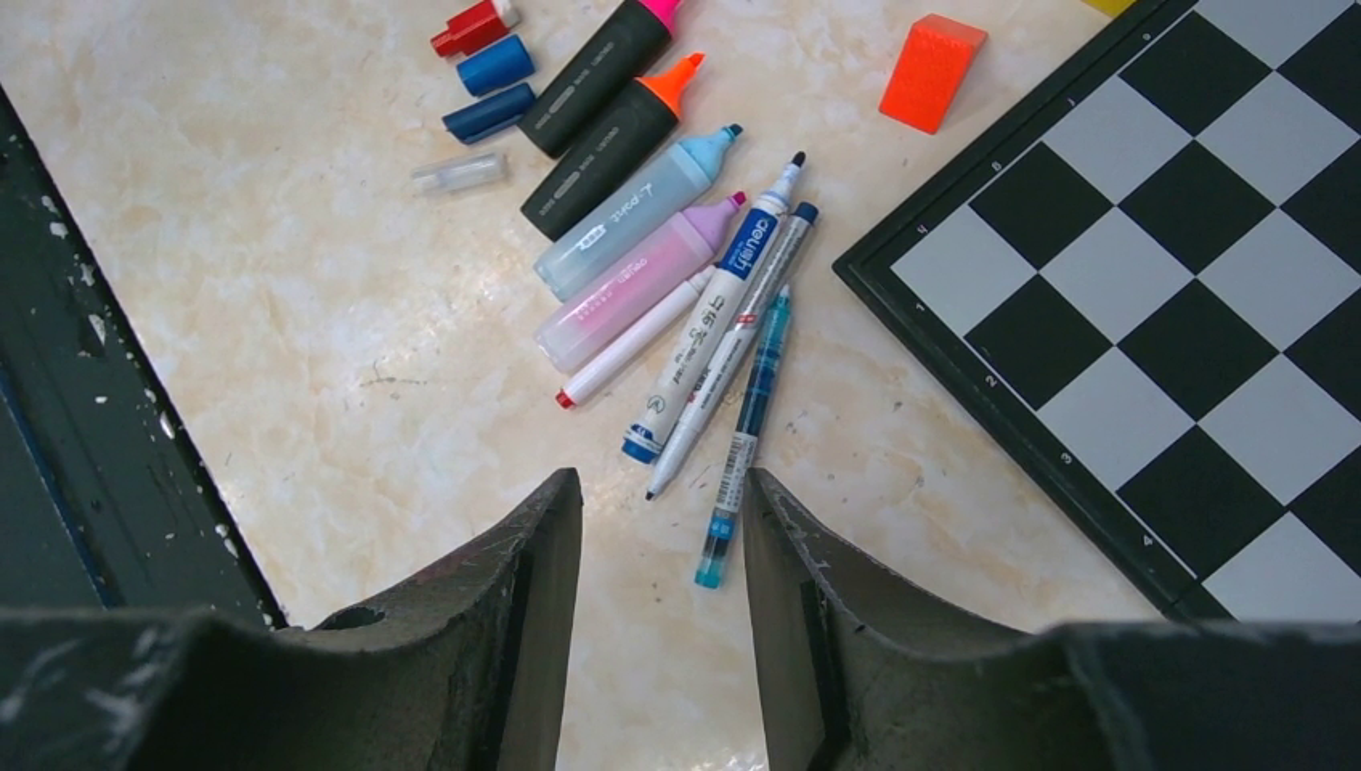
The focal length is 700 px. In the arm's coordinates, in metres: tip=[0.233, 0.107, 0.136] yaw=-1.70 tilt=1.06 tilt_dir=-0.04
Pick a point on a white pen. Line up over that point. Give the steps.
White pen: at (724, 362)
Going straight down, the gripper lands at: (717, 501)
Gap right in the picture ≈ 0.004 m
Gap up in the picture ≈ 0.053 m
Picture right, in the arm's axes = (cos(yaw), sin(yaw)) = (cos(-1.70), sin(-1.70)) = (-0.129, -0.992)
Picture up, in the arm's axes = (-sin(yaw), cos(yaw)) = (0.992, -0.129)
Move = gap right × picture right + gap up × picture up = 0.004 × (-0.129, -0.992) + 0.053 × (0.992, -0.129) = (0.052, -0.011) m
New position = tip + move = (0.233, 0.107) + (0.052, -0.011) = (0.285, 0.096) m
Distance to move = √(0.052² + (-0.011)²) = 0.053 m
Lined up already (within 0.02 m)? 0.053 ≥ 0.02, so no
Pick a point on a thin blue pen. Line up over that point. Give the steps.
Thin blue pen: at (777, 322)
Going straight down, the gripper lands at: (717, 501)
Gap right in the picture ≈ 0.024 m
Gap up in the picture ≈ 0.069 m
Picture right, in the arm's axes = (cos(yaw), sin(yaw)) = (cos(-1.70), sin(-1.70)) = (-0.129, -0.992)
Picture up, in the arm's axes = (-sin(yaw), cos(yaw)) = (0.992, -0.129)
Move = gap right × picture right + gap up × picture up = 0.024 × (-0.129, -0.992) + 0.069 × (0.992, -0.129) = (0.065, -0.033) m
New position = tip + move = (0.233, 0.107) + (0.065, -0.033) = (0.298, 0.074) m
Distance to move = √(0.065² + (-0.033)²) = 0.073 m
Lined up already (within 0.02 m)? 0.073 ≥ 0.02, so no
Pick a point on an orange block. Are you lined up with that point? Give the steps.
Orange block: at (942, 44)
Going straight down, the gripper lands at: (717, 501)
Gap right in the picture ≈ 0.089 m
Gap up in the picture ≈ 0.170 m
Picture right, in the arm's axes = (cos(yaw), sin(yaw)) = (cos(-1.70), sin(-1.70)) = (-0.129, -0.992)
Picture up, in the arm's axes = (-sin(yaw), cos(yaw)) = (0.992, -0.129)
Move = gap right × picture right + gap up × picture up = 0.089 × (-0.129, -0.992) + 0.170 × (0.992, -0.129) = (0.157, -0.110) m
New position = tip + move = (0.233, 0.107) + (0.157, -0.110) = (0.390, -0.003) m
Distance to move = √(0.157² + (-0.110)²) = 0.192 m
Lined up (within 0.02 m)? 0.192 ≥ 0.02, so no
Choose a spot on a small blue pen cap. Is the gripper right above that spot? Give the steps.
Small blue pen cap: at (498, 68)
Going straight down, the gripper lands at: (717, 501)
Gap right in the picture ≈ -0.095 m
Gap up in the picture ≈ 0.188 m
Picture right, in the arm's axes = (cos(yaw), sin(yaw)) = (cos(-1.70), sin(-1.70)) = (-0.129, -0.992)
Picture up, in the arm's axes = (-sin(yaw), cos(yaw)) = (0.992, -0.129)
Move = gap right × picture right + gap up × picture up = -0.095 × (-0.129, -0.992) + 0.188 × (0.992, -0.129) = (0.199, 0.070) m
New position = tip + move = (0.233, 0.107) + (0.199, 0.070) = (0.432, 0.177) m
Distance to move = √(0.199² + 0.070²) = 0.211 m
Lined up (within 0.02 m)? 0.211 ≥ 0.02, so no
